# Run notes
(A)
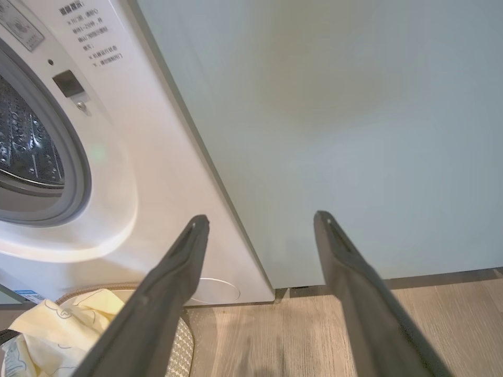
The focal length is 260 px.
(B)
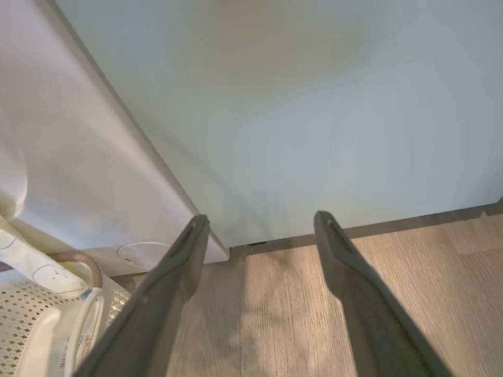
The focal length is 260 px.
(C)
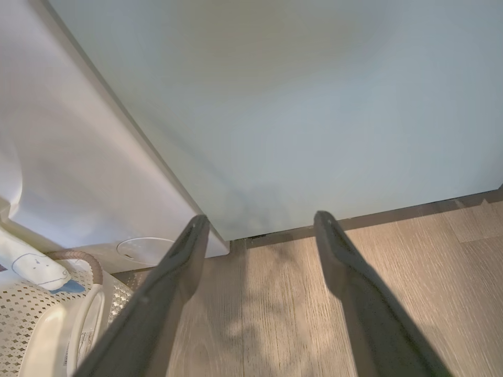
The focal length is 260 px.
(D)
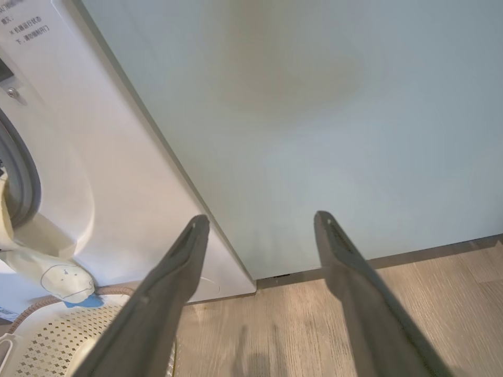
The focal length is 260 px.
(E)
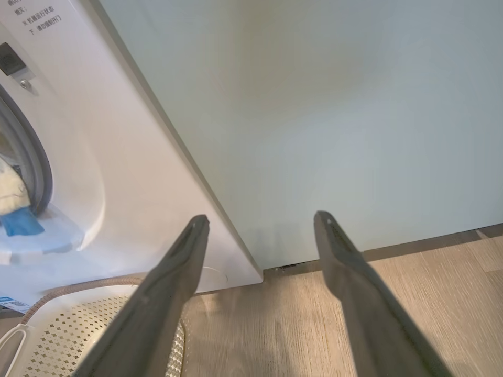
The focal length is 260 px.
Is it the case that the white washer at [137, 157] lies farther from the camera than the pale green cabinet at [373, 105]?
yes
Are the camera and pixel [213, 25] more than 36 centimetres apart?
no
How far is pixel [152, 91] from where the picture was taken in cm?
21.9
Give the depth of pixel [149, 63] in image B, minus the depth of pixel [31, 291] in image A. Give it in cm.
-38.3
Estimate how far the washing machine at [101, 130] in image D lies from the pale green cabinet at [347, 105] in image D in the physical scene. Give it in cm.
22.0
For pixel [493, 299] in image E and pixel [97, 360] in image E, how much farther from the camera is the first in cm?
33.0
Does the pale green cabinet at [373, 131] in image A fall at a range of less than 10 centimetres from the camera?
no
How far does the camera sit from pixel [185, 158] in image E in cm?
27.3
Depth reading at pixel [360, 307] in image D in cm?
7.0
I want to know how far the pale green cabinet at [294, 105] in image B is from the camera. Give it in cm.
20.9
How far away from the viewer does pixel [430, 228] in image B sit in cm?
44.2
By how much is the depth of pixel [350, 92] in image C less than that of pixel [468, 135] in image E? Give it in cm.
5.0
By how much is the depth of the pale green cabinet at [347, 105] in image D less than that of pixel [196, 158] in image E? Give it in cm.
4.8
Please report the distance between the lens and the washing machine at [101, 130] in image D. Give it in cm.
23.1
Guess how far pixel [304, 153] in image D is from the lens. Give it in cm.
25.5
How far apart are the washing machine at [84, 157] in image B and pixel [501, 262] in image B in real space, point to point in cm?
60.2
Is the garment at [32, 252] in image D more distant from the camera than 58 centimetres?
no
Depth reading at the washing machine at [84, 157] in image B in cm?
24.2
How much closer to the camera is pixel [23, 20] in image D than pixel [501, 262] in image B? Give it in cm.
21.3
